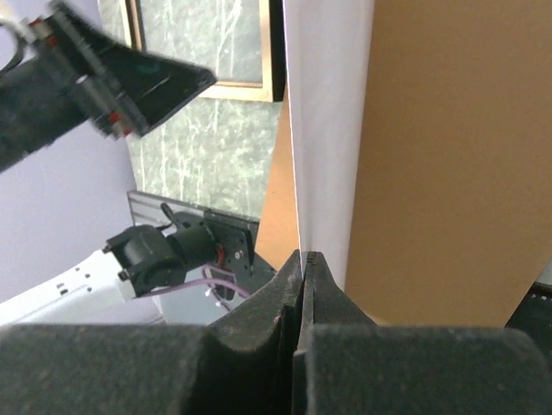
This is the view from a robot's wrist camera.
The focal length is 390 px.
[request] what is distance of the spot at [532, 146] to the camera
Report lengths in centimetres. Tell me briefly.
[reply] 25.9 cm.
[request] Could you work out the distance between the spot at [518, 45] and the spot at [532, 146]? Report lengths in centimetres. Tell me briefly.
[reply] Just about 7.0 cm.
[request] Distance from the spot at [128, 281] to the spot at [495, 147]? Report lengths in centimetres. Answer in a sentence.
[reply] It's about 44.5 cm.
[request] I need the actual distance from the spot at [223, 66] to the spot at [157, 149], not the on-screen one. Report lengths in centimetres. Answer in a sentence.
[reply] My estimate is 25.3 cm.
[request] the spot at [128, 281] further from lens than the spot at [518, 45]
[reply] yes
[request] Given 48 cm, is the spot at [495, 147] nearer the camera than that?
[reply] yes
